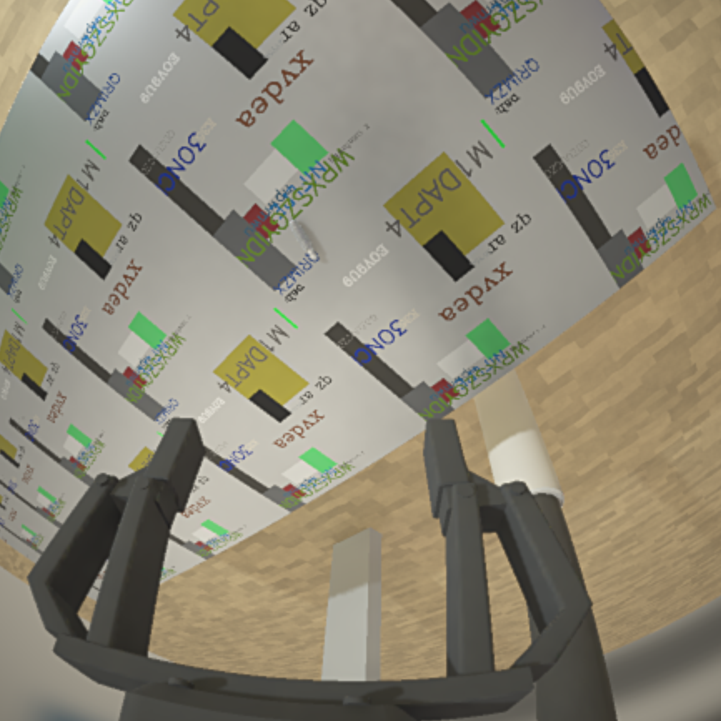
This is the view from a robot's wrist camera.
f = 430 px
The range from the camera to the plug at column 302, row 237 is 35.7 cm.
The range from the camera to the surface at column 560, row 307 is 39.1 cm.
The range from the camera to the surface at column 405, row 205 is 34.6 cm.
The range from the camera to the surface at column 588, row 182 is 32.0 cm.
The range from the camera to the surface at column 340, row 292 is 39.4 cm.
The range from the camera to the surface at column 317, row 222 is 35.8 cm.
